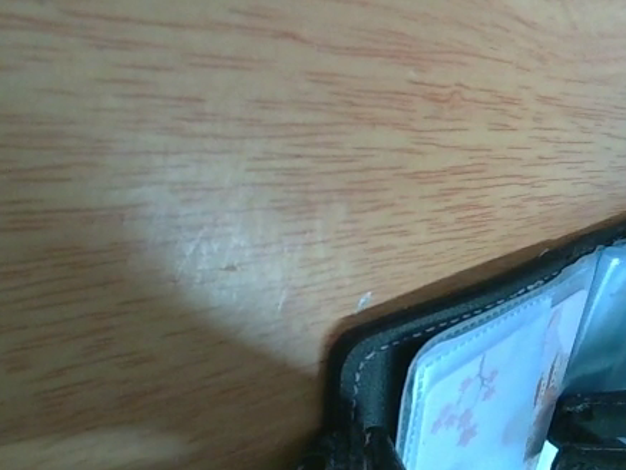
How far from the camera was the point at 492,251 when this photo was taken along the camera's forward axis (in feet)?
0.338

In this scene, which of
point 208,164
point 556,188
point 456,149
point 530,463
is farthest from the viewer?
point 530,463

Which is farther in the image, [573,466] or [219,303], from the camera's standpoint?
[573,466]

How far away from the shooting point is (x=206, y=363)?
7.3cm

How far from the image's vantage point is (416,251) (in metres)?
0.090

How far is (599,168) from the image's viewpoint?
11.5 cm

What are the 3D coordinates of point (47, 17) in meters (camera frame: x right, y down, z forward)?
(-0.022, -0.018, 0.049)

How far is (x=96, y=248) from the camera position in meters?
0.059

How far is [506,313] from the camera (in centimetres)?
10.1

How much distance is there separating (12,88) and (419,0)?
48 mm

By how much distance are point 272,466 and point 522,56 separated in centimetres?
7.6

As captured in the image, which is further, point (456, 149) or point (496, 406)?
point (496, 406)

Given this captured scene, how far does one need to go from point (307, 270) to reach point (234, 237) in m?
0.013

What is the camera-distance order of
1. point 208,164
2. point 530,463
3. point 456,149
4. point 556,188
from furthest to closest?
point 530,463 → point 556,188 → point 456,149 → point 208,164

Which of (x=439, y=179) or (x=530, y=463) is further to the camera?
(x=530, y=463)

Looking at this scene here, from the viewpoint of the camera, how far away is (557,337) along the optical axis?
0.119 m

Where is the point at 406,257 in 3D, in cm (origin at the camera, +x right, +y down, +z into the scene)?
(1.5, 0.4, 8.9)

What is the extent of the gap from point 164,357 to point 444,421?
0.055 metres

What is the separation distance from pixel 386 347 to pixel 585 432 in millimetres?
82

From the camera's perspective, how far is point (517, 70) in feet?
0.288

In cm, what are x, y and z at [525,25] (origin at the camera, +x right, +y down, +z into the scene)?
(3.2, -3.2, 8.5)

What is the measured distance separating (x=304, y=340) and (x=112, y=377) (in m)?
0.028

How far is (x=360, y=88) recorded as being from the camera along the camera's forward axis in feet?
0.233
